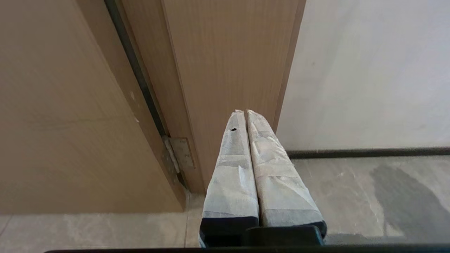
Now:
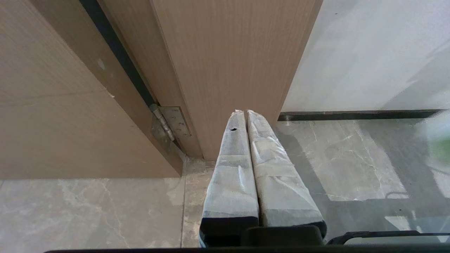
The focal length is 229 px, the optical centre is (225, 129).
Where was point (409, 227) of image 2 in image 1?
out of view
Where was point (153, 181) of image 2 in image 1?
[156, 216]
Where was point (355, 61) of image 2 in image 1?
[336, 103]
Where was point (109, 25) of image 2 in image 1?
[140, 69]
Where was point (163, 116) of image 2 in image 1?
[172, 147]
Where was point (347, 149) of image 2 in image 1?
[342, 185]
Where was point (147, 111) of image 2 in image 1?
[160, 140]
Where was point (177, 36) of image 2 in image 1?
[190, 76]
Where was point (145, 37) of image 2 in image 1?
[165, 77]
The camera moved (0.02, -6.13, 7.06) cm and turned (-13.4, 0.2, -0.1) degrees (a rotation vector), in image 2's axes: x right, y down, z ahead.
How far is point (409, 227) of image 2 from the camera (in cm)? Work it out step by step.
Same point in image 1: out of view, so can't triangulate
Depth by eye: about 67.7 cm
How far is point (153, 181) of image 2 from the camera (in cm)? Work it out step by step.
Same point in image 1: (156, 216)
Lens distortion: small
Without the rotation = (156, 216) rotated by (13.4, -0.2, 0.1) degrees = (159, 159)
Disparity in y = 159 - 181 = -22 px
Pixels from centre = 159 - 129 = 30 px
Depth = (focal length * move down - pixels from centre * move ahead) / disparity = (229 * (-6.13) - 30 * 7.06) / (-22) = (-1403.77 - 211.8) / (-22) = -1615.57 / (-22) = 73.4 cm
